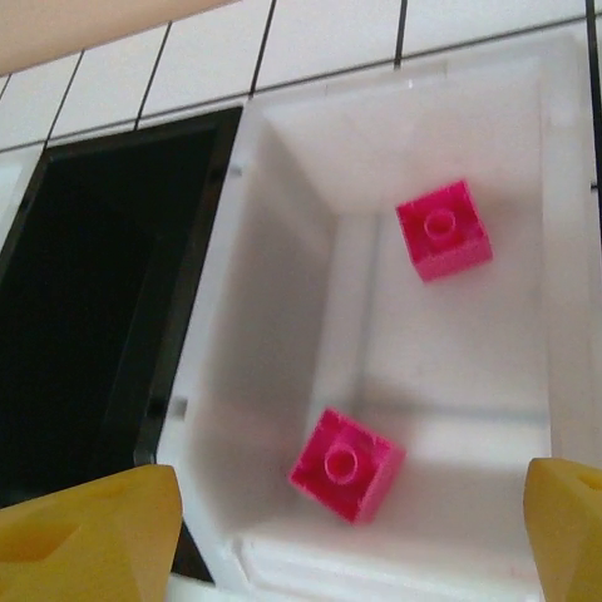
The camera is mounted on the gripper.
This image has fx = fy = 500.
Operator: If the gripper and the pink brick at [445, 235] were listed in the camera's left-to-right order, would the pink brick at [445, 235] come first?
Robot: no
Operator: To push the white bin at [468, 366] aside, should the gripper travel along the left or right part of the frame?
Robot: right
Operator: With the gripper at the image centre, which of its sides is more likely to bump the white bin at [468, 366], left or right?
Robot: right
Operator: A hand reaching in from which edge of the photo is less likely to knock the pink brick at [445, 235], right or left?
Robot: left
